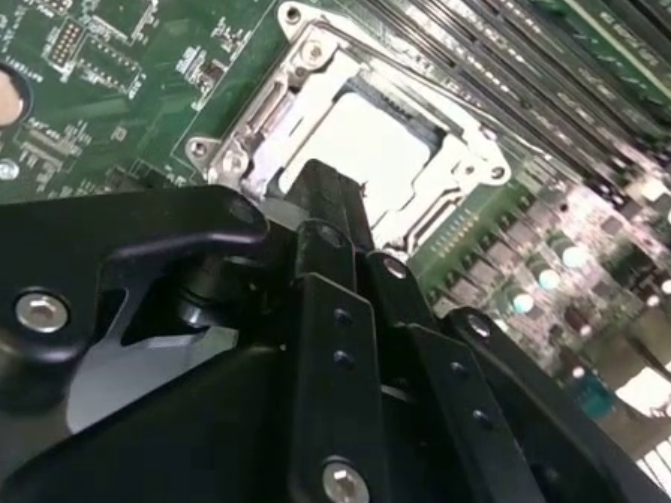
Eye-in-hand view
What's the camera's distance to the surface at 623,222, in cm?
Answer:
Approximately 24.4 cm
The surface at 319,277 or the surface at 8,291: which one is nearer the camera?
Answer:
The surface at 8,291
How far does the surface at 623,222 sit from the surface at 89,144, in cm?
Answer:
Approximately 20.7 cm
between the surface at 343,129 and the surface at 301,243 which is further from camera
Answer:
The surface at 343,129
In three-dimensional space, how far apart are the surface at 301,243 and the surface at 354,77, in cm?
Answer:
Approximately 10.0 cm
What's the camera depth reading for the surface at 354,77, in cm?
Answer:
Approximately 19.9 cm
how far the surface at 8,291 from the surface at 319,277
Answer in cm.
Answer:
Approximately 5.0 cm
